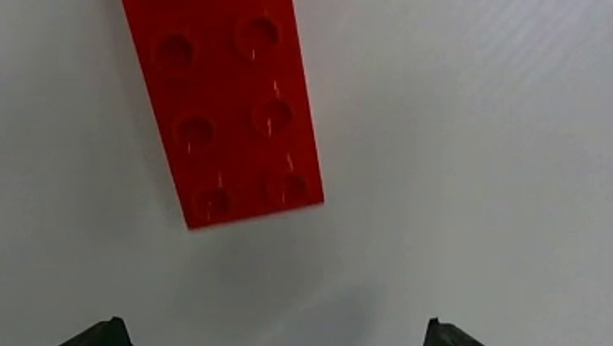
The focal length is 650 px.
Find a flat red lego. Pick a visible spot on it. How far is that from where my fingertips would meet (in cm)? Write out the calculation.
Where the fingertips would meet: at (274, 336), depth ~ 14.9 cm
Flat red lego: at (212, 57), depth ~ 12.6 cm
Forward = object depth - fingertip depth = 12.6 - 14.9 = -2.3 cm
Right of the fingertips ~ -1.1 cm
Down from the fingertips ~ -5.7 cm
Total distance = sqrt(forward**2 + right**2 + down**2) = sqrt((-2.3)**2 + (-1.1)**2 + (-5.7)**2) = 6.2 cm
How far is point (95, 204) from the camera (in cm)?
15.8
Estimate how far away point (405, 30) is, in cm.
14.6
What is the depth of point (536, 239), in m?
0.179
